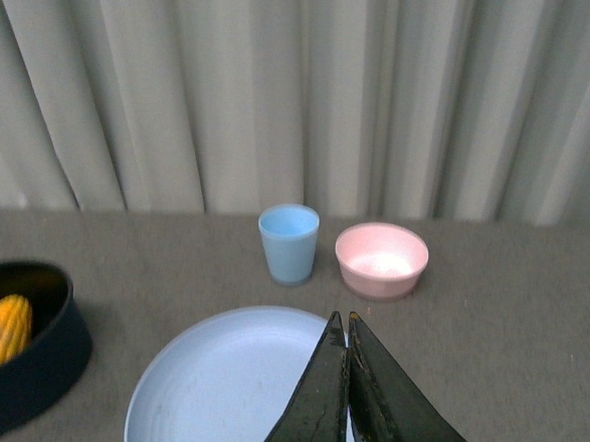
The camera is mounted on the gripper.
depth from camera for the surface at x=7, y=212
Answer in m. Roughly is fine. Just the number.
0.72

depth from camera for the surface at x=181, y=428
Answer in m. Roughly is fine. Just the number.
0.35

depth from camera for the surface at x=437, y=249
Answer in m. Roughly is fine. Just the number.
0.59

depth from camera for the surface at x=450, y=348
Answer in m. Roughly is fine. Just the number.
0.43

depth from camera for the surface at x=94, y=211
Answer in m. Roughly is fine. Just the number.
0.71

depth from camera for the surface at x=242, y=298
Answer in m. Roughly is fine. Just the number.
0.51

